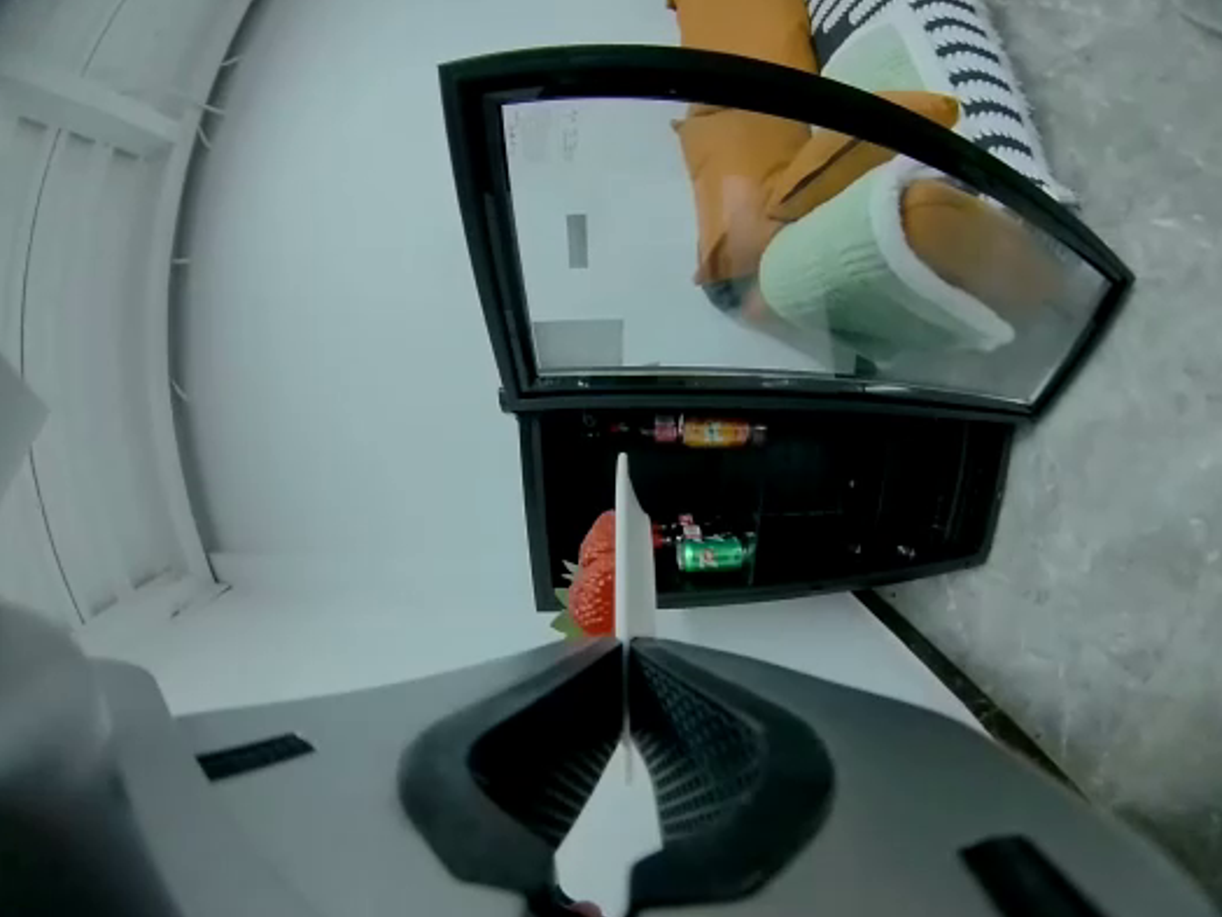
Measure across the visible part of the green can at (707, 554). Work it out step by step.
Real size ≈ 13.5 cm
Opposite edges: (677, 554), (749, 554)
Apparent size = 749 - 677 = 72 px
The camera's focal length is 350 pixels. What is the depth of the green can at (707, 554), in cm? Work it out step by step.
Distance = focal length * real size / apparent size = 350 * 13.5 / 72 = 65.6 cm
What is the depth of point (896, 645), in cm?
79.6
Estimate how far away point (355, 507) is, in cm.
105.1
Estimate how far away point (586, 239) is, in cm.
32.7
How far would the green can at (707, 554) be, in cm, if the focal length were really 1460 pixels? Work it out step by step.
Distance = focal length * real size / apparent size = 1460 * 13.5 / 72 = 273.8 cm
